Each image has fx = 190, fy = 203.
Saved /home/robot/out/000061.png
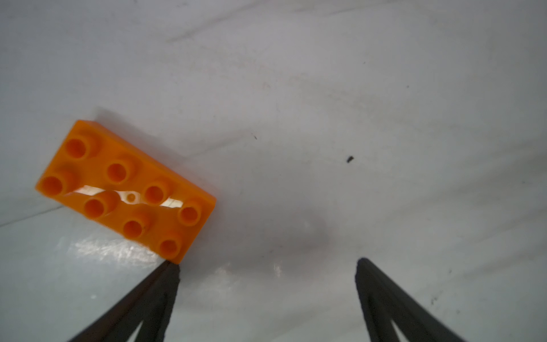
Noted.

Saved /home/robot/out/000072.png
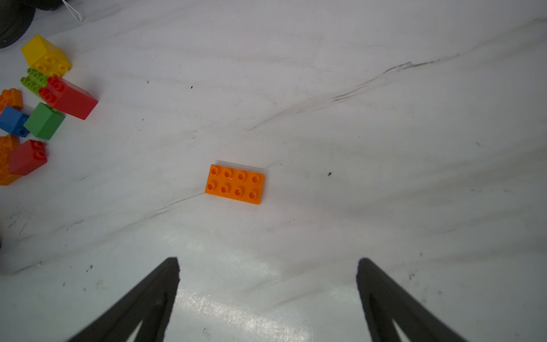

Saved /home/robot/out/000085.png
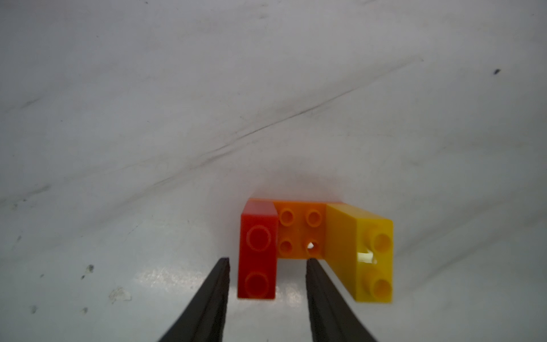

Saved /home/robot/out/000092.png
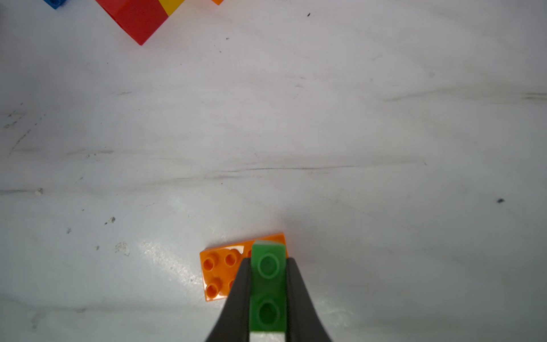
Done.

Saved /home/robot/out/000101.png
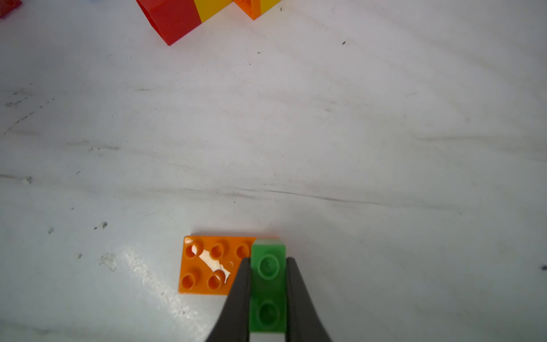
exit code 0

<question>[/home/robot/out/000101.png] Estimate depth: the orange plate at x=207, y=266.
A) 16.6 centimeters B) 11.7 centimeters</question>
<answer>B</answer>
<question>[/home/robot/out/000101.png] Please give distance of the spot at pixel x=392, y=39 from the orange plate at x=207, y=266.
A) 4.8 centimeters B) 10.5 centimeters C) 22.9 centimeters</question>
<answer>C</answer>
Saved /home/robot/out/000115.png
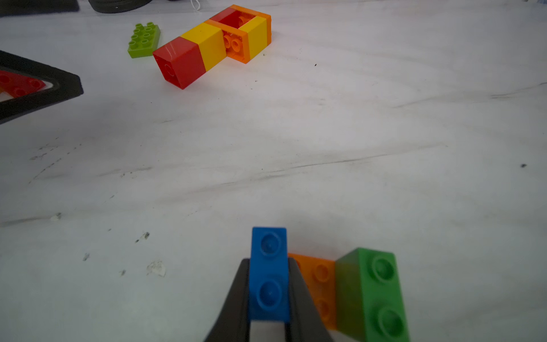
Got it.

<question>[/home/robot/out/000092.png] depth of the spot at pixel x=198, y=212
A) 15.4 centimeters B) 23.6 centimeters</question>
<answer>A</answer>
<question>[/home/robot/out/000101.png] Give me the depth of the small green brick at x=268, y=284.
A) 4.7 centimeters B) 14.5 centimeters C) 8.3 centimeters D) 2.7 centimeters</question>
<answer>C</answer>
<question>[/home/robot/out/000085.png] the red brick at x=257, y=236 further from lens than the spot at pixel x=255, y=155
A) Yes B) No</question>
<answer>B</answer>
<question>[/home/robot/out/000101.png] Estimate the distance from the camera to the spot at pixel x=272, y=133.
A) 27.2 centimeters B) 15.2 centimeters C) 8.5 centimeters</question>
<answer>B</answer>
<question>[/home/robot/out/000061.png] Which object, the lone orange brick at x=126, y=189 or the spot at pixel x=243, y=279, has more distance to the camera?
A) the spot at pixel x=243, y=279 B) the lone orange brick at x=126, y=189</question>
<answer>A</answer>
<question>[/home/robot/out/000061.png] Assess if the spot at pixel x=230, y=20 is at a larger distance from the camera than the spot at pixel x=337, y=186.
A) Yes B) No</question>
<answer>B</answer>
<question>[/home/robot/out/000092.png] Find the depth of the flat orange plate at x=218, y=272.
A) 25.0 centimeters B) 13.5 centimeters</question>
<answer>B</answer>
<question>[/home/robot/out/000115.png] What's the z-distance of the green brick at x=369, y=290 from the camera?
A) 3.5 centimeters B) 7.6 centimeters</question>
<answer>B</answer>
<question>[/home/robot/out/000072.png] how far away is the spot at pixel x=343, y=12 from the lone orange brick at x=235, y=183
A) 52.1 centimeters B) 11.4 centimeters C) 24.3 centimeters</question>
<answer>C</answer>
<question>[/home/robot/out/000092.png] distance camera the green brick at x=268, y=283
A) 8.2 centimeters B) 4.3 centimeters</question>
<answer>A</answer>
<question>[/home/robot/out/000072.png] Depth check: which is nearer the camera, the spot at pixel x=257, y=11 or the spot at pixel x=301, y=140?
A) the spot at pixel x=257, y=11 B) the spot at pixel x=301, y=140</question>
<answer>B</answer>
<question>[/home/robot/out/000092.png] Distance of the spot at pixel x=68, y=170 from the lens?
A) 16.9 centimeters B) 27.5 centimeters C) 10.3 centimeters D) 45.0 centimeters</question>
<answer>A</answer>
